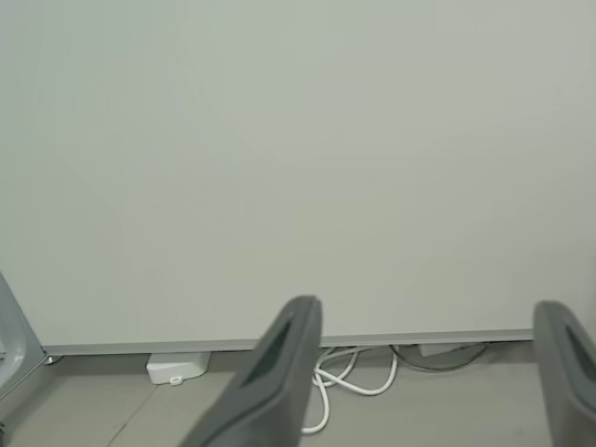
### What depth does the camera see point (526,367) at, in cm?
approximately 77 centimetres

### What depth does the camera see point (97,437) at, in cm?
approximately 88 centimetres

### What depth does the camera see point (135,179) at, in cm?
approximately 83 centimetres

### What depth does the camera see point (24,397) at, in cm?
approximately 103 centimetres

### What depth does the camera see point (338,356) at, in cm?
approximately 92 centimetres

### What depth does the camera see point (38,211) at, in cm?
approximately 90 centimetres

